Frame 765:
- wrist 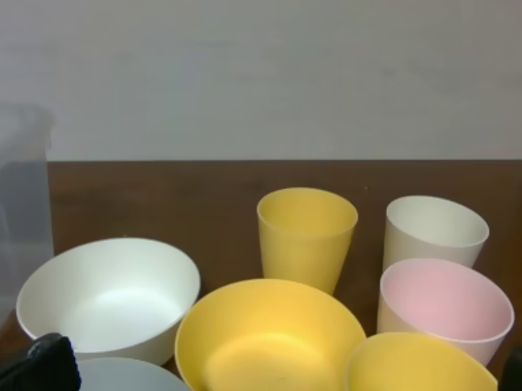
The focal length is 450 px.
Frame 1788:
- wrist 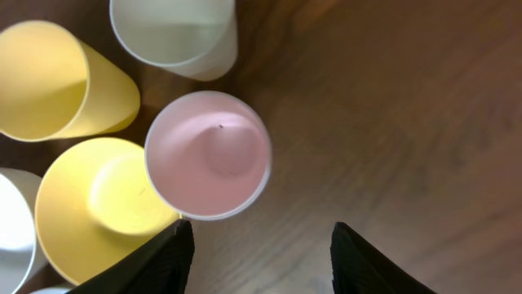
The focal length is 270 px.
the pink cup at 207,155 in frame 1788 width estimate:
7.6 centimetres.
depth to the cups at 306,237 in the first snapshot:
31.1 centimetres.
